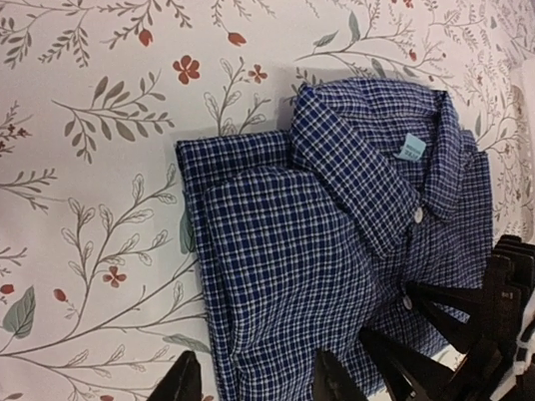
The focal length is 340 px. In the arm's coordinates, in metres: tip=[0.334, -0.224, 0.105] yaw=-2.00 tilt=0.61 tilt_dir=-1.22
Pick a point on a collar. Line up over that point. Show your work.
Collar: pixel (357, 177)
Where the gripper would land: (176, 280)
Gap right in the picture: about 0.100 m
Gap up in the picture: about 0.058 m
Picture right, in the arm's axes = (cos(yaw), sin(yaw)) = (cos(-2.00), sin(-2.00)) = (-0.416, -0.909)
Picture up, in the arm's axes = (-sin(yaw), cos(yaw)) = (0.909, -0.416)
Move = gap right * picture right + gap up * picture up = 0.100 * (-0.416, -0.909) + 0.058 * (0.909, -0.416) = (0.011, -0.115) m
New position = tip + move = (0.334, -0.224) + (0.011, -0.115) = (0.345, -0.339) m
Length of the move = sqrt(0.011^2 + (-0.115)^2) = 0.116 m
Already lined up (within 0.02 m)? 0.116 >= 0.02, so no
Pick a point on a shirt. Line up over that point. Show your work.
Shirt: pixel (315, 222)
Where the gripper would land: (176, 280)
Gap right in the picture: about 0.072 m
Gap up in the picture: about 0.032 m
Picture right, in the arm's axes = (cos(yaw), sin(yaw)) = (cos(-2.00), sin(-2.00)) = (-0.416, -0.909)
Picture up, in the arm's axes = (-sin(yaw), cos(yaw)) = (0.909, -0.416)
Move = gap right * picture right + gap up * picture up = 0.072 * (-0.416, -0.909) + 0.032 * (0.909, -0.416) = (-0.001, -0.079) m
New position = tip + move = (0.334, -0.224) + (-0.001, -0.079) = (0.333, -0.303) m
Length of the move = sqrt((-0.001)^2 + (-0.079)^2) = 0.079 m
Already lined up (within 0.02 m)? 0.079 >= 0.02, so no
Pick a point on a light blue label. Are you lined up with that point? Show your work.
Light blue label: pixel (413, 148)
Where the gripper would land: (176, 280)
Gap right in the picture: about 0.152 m
Gap up in the picture: about 0.078 m
Picture right, in the arm's axes = (cos(yaw), sin(yaw)) = (cos(-2.00), sin(-2.00)) = (-0.416, -0.909)
Picture up, in the arm's axes = (-sin(yaw), cos(yaw)) = (0.909, -0.416)
Move = gap right * picture right + gap up * picture up = 0.152 * (-0.416, -0.909) + 0.078 * (0.909, -0.416) = (0.008, -0.171) m
New position = tip + move = (0.334, -0.224) + (0.008, -0.171) = (0.342, -0.395) m
Length of the move = sqrt(0.008^2 + (-0.171)^2) = 0.171 m
Lined up (within 0.02 m)? 0.171 >= 0.02, so no
